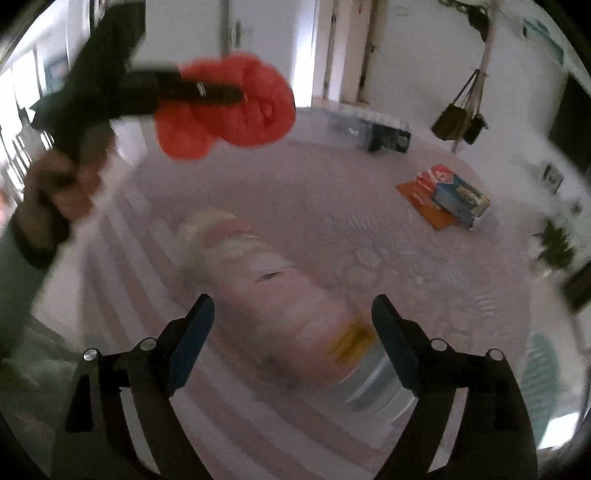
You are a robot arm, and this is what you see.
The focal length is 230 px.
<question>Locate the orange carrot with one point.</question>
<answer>No orange carrot visible</answer>
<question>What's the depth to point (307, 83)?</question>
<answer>~2051 millimeters</answer>
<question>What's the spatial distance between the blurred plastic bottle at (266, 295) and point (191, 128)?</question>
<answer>~159 millimeters</answer>
